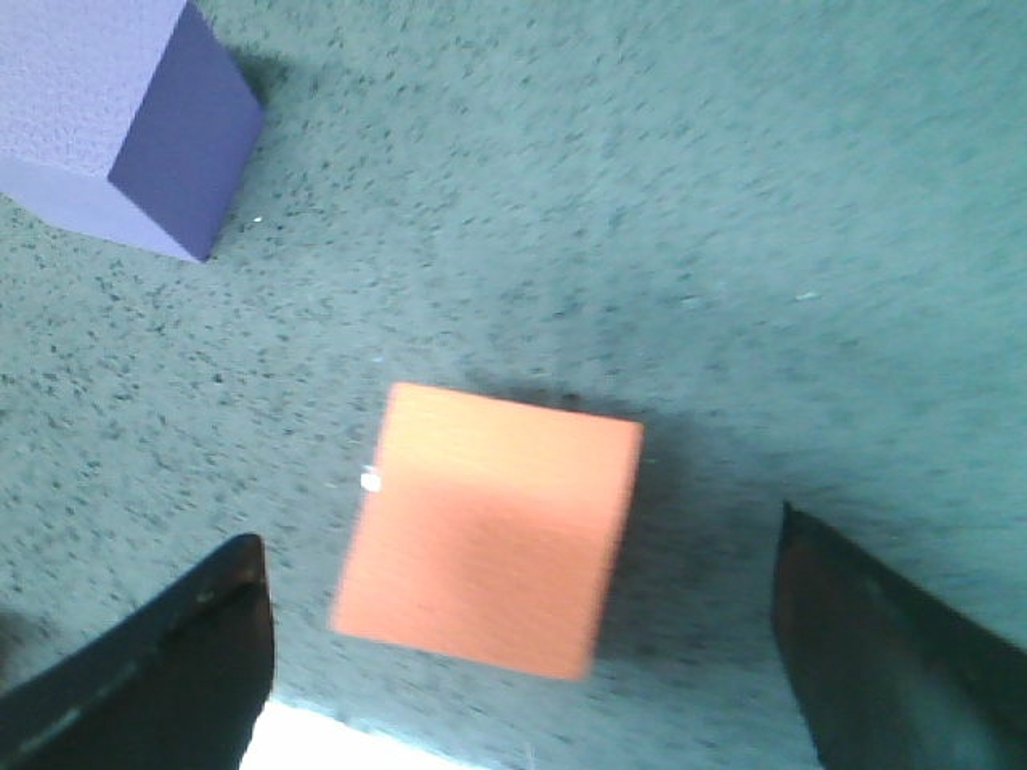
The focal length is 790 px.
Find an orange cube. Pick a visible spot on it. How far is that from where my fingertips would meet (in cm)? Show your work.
Where the fingertips would meet: pixel (528, 583), depth: about 11.7 cm
Orange cube: pixel (483, 552), depth: about 17.9 cm
Ahead = object depth - fingertip depth = 17.9 - 11.7 = 6.2 cm
Right of the fingertips: about -0.9 cm
Down from the fingertips: about 1.0 cm
Distance = sqrt(ahead^2 + right^2 + down^2) = sqrt(6.2^2 + (-0.9)^2 + 1.0^2) = 6.3 cm
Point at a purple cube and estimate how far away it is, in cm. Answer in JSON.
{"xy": [130, 116], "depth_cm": 21.4}
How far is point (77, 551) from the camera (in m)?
0.246
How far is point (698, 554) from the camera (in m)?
0.234
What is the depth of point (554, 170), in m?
0.270
